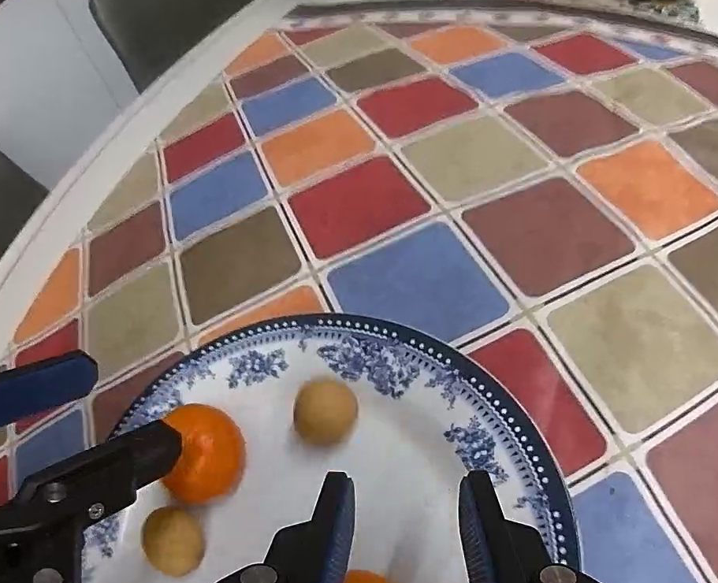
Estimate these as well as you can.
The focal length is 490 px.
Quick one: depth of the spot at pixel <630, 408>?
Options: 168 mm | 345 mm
168 mm
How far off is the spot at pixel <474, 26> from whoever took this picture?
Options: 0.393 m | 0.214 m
0.393 m
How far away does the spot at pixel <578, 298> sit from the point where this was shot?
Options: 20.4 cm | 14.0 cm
20.4 cm
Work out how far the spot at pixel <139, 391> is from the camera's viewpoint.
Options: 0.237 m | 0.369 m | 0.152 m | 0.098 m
0.237 m
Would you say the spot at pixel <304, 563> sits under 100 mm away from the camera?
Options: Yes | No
Yes
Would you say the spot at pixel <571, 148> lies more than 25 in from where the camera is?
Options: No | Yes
No
